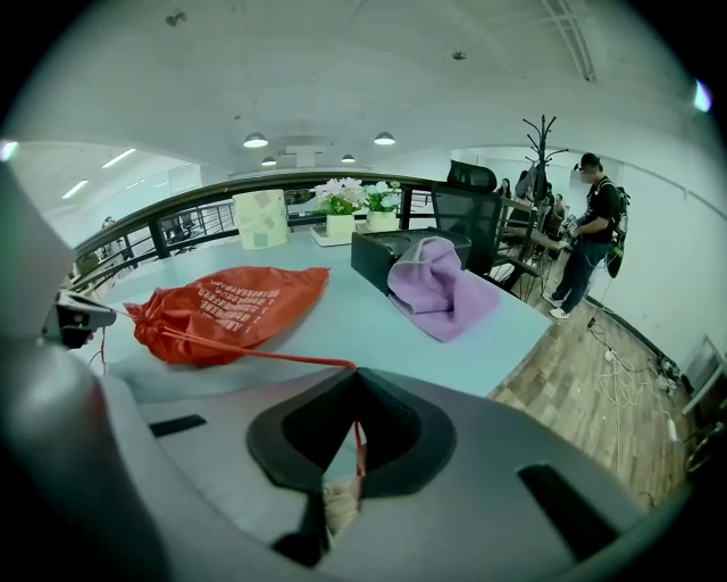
The scene depth at the surface at column 411, row 173 is one hundred seventy-six inches.
The scene depth at the surface at column 343, row 244 is twenty-one inches.
The scene depth at the surface at column 323, row 224 is thirty-three inches.
The scene depth at the surface at column 301, row 156 is one hundred eighty inches.
The scene depth at the surface at column 216, row 380 is five inches.
The scene depth at the surface at column 506, row 352 is seven inches.
